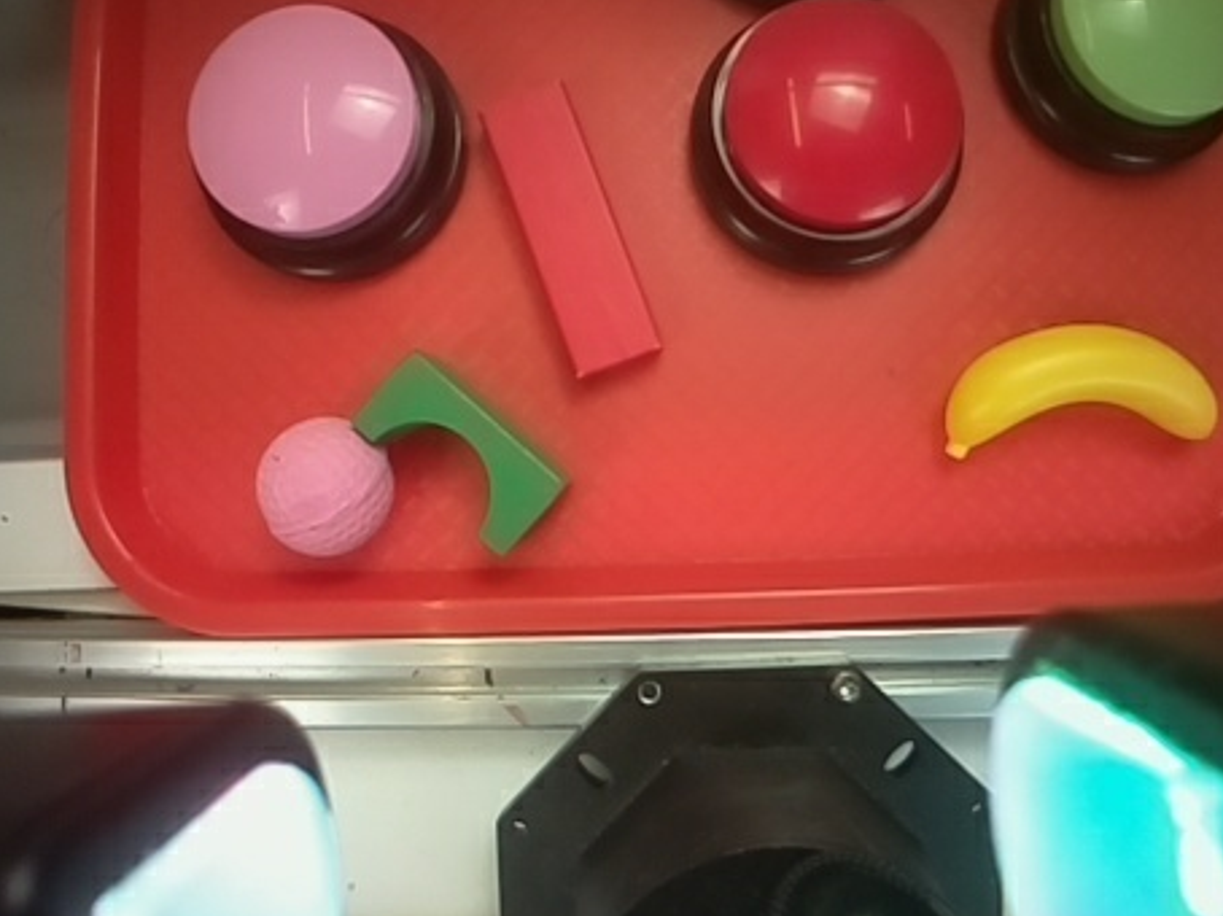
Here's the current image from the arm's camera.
1. To crop the green button at pixel 1154,20 out of the photo while keeping the small dark green block at pixel 480,437, which edge should you trim from: bottom or top?
top
2. In image pixels, stepping by dx = x of the green button at pixel 1154,20 minus x of the pink dimpled ball moves you which way, right or left?
right
3. The arm must reach the pink dimpled ball, starting from the green button at pixel 1154,20; which direction across the image is that, right or left?
left
4. If the photo is trimmed a little at a time from the top, which of the small dark green block at pixel 480,437 or the green button at pixel 1154,20 gets cut off first?
the green button
